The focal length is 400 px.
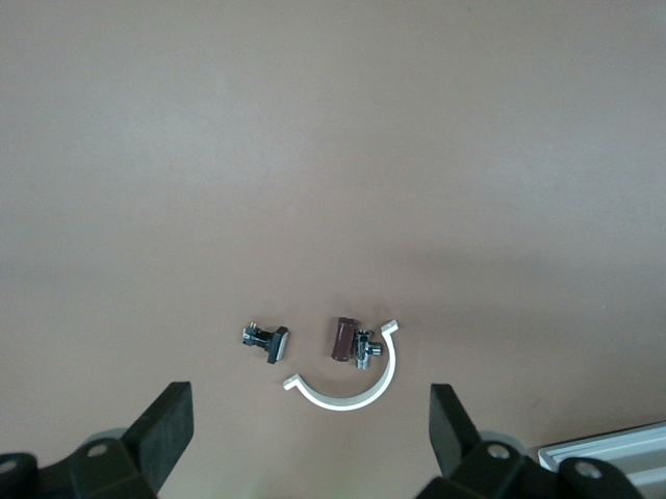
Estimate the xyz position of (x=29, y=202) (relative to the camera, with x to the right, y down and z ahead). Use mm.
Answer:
(-455, -77, 593)

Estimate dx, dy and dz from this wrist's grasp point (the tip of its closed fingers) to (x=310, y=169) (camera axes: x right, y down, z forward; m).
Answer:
(-0.027, -0.185, 0.425)

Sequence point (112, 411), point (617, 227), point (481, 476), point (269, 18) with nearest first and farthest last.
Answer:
point (481, 476)
point (269, 18)
point (617, 227)
point (112, 411)

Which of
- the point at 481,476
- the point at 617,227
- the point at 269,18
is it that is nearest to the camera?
the point at 481,476

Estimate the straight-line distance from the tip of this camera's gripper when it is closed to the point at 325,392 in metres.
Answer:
0.503

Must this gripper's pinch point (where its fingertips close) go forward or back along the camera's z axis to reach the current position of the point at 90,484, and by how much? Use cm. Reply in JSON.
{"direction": "back", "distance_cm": 7.0}

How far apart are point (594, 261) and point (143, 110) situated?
707 mm

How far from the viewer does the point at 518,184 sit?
0.593 metres

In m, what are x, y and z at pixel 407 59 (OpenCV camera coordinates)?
(0.100, -0.273, 0.564)

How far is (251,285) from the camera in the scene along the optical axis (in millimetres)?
615

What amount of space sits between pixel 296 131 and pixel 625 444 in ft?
2.314

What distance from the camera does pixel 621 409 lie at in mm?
651

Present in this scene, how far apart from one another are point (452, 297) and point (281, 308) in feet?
0.860

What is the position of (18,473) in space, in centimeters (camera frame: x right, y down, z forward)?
(-7.7, 5.3, 9.7)

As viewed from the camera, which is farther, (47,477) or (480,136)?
(480,136)

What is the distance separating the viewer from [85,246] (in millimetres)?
604

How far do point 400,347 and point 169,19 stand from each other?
0.582 m

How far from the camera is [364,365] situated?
0.616 metres

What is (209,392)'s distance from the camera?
0.640 meters

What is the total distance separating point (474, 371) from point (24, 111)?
77.4 centimetres

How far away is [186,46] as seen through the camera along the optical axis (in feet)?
1.839

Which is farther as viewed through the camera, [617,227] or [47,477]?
[617,227]

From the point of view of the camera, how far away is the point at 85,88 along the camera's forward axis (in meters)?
0.569

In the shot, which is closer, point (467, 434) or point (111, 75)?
point (467, 434)

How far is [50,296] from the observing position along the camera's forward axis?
0.615 metres

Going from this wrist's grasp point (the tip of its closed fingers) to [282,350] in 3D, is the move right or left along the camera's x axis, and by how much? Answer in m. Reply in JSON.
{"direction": "left", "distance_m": 0.071}

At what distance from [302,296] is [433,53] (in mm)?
399
